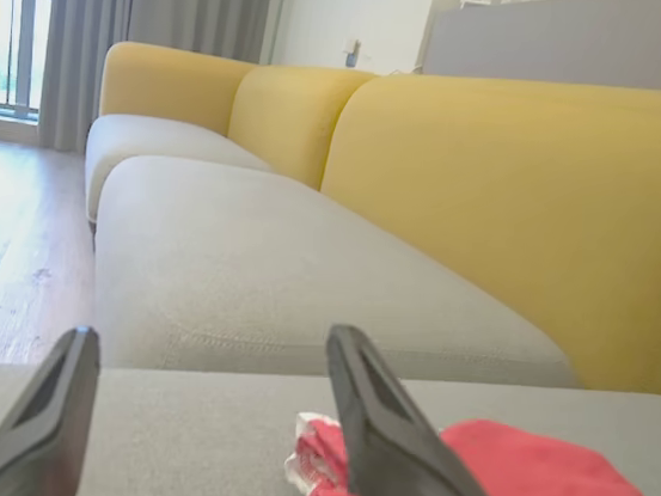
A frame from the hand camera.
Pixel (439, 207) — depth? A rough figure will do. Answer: It's 120 cm away.
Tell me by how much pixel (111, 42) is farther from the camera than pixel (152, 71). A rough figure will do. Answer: My estimate is 67 cm.
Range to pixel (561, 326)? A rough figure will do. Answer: It's roughly 88 cm from the lens.
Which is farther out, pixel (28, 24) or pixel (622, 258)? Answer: That's pixel (28, 24).
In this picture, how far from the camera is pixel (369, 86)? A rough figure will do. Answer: It's roughly 165 cm from the lens.
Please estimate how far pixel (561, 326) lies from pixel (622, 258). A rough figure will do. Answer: Somewhere around 12 cm.
